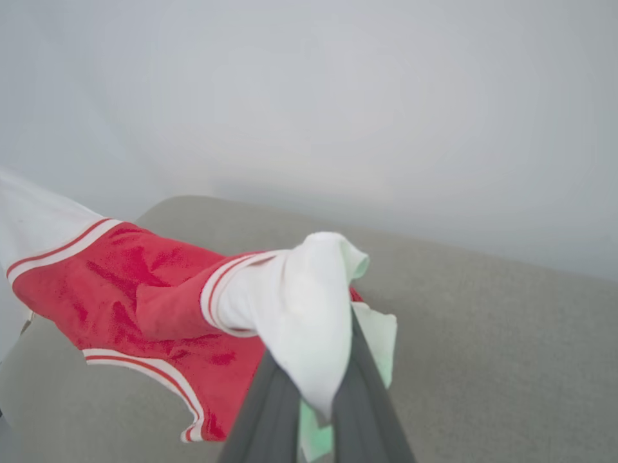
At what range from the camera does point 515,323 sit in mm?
367

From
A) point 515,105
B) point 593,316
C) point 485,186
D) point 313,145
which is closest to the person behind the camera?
point 593,316

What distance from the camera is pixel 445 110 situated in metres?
0.481

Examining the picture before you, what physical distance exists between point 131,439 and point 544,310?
51.5 centimetres

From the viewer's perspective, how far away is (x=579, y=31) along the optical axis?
0.348m

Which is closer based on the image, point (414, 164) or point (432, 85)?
point (432, 85)

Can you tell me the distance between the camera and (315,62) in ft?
1.706

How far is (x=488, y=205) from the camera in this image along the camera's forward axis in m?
0.562

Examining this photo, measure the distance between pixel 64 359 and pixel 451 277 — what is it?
57.4cm

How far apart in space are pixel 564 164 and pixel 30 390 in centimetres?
85.1

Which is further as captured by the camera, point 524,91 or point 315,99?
point 315,99

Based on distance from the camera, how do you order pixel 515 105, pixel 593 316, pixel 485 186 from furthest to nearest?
pixel 485 186, pixel 515 105, pixel 593 316

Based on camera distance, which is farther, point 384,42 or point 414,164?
point 414,164

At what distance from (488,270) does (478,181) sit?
0.607 feet

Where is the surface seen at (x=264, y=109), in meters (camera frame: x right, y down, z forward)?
(-0.086, -0.237, 0.620)

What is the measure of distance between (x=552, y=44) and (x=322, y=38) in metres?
0.305

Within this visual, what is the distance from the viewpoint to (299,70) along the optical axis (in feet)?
1.780

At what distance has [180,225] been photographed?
607 mm

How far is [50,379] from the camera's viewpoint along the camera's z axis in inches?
17.95

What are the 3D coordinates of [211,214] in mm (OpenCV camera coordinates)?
(-187, -32, 615)

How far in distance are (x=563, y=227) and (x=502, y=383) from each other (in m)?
0.344

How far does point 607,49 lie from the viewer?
0.346 meters

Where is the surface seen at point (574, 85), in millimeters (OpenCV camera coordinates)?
(332, -183, 385)
